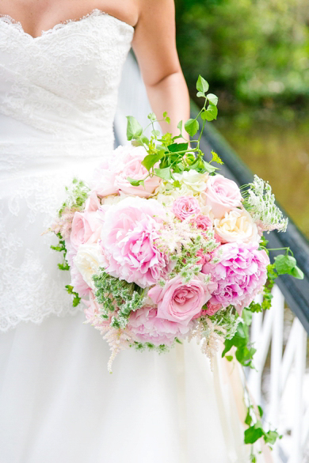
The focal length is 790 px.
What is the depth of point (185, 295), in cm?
111.6
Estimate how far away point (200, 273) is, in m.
1.117
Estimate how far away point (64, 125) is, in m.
1.465
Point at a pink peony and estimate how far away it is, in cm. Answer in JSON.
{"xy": [135, 241], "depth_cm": 111.1}
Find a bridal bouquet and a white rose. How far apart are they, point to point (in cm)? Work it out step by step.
Bridal bouquet: pixel (172, 247), depth ≈ 109.0 cm
White rose: pixel (236, 227), depth ≈ 115.6 cm
Offset across the image ≈ 9.9 cm
Depth offset = 115.6 - 109.0 = 6.6 cm
Straight-line distance = √(offset across the image² + depth offset²) = √(9.9² + 6.6²) = 11.9 cm
